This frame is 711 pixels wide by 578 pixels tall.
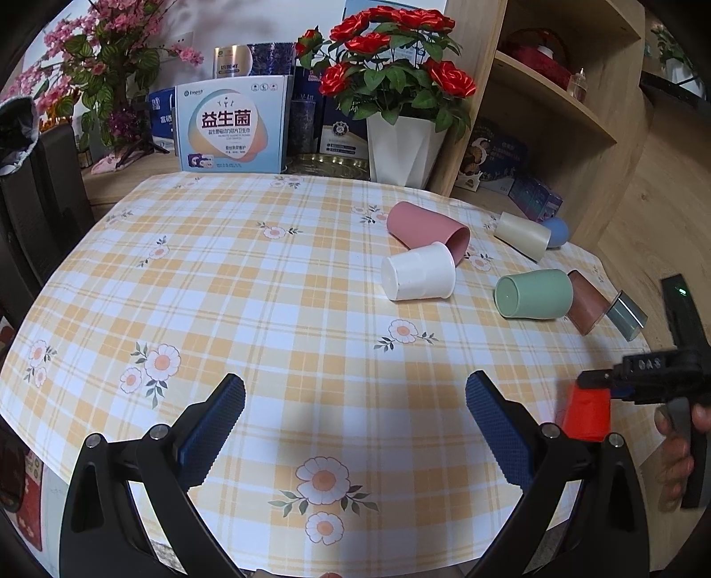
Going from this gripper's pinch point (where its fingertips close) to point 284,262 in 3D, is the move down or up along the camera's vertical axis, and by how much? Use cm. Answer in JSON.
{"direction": "up", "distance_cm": 7.5}

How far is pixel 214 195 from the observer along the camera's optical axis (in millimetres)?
418

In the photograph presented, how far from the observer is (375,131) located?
0.463 m

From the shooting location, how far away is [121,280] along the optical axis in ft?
0.833

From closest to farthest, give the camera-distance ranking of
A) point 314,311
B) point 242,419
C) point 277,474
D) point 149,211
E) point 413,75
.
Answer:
point 277,474 < point 242,419 < point 314,311 < point 413,75 < point 149,211

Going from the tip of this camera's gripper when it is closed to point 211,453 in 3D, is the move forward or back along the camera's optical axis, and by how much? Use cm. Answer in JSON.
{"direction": "back", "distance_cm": 5.8}

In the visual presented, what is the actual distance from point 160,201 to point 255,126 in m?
0.262

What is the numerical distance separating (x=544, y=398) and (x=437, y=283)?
18.6 centimetres

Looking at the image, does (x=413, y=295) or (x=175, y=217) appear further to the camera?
(x=175, y=217)

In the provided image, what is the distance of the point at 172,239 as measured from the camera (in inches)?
12.63

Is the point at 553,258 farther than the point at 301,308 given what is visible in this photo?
Yes

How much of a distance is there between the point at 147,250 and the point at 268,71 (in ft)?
1.701

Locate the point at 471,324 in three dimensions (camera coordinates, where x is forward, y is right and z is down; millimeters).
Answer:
(303, 139, 34)

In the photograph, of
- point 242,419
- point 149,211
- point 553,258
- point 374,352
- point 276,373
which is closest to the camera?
point 242,419

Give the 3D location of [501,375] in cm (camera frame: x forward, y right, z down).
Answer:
(25.7, 15.9, 8.6)

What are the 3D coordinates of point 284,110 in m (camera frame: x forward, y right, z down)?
(0.469, -0.147, -0.391)

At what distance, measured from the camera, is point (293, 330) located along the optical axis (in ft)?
0.845

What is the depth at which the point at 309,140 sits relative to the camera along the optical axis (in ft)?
2.140

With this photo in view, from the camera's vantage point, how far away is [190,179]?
0.461m

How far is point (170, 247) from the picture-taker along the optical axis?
310 millimetres

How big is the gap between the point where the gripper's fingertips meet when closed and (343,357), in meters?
0.118

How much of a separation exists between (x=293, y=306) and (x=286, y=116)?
1.554 ft

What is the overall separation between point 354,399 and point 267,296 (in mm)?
141

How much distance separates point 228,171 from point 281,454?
0.618 metres

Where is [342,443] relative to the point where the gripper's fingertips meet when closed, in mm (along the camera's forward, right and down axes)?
(59, -8, 80)

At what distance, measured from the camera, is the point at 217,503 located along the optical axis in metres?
0.135

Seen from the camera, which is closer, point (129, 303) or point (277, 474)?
point (277, 474)
